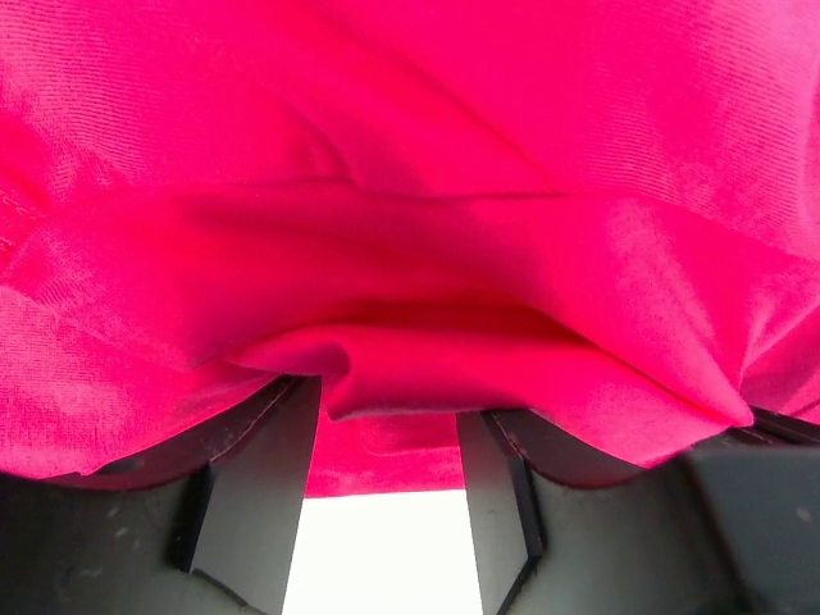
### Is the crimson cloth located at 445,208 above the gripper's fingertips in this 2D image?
yes

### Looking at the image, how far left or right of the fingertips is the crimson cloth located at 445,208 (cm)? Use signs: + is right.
+1.3

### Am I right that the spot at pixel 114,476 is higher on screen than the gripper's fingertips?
no

